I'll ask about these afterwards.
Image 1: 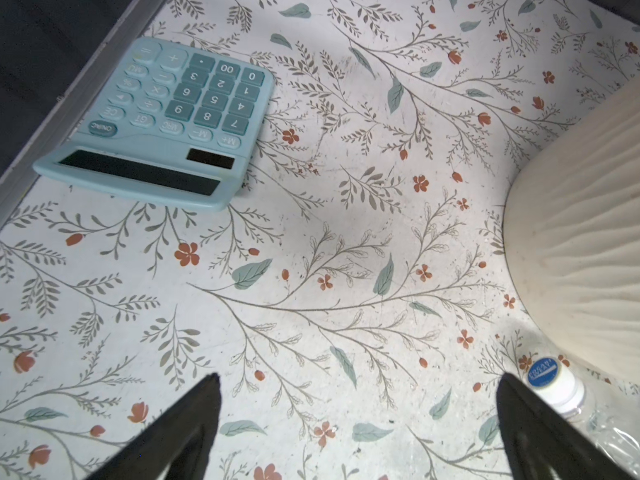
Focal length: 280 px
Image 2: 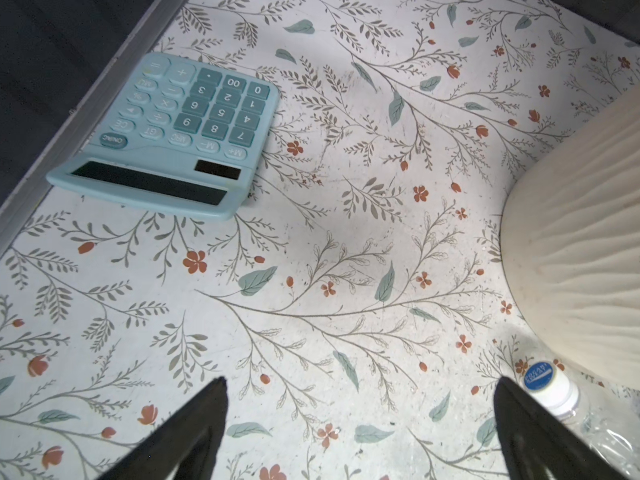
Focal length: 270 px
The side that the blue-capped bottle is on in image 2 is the right.
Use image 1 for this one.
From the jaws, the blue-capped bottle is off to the right as seen in the photo.
